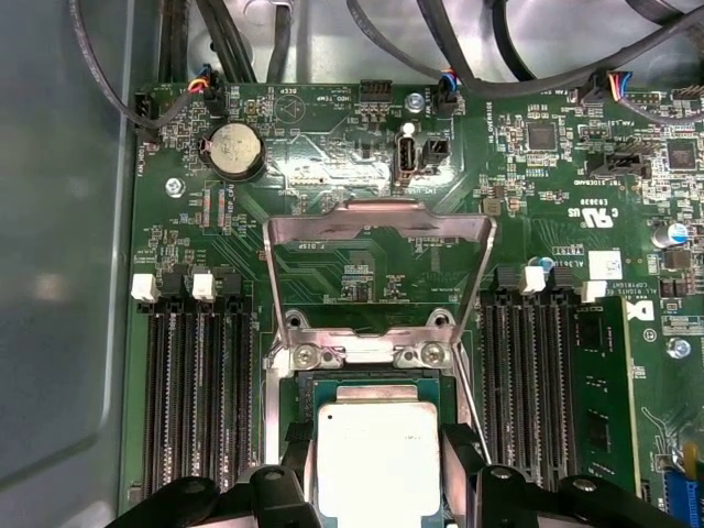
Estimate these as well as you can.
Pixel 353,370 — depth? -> 15.8 cm.
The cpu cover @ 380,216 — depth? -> 10.9 cm.
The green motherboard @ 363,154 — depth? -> 17.3 cm.
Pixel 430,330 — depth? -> 15.6 cm.
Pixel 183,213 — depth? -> 16.8 cm.
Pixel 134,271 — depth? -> 16.5 cm.
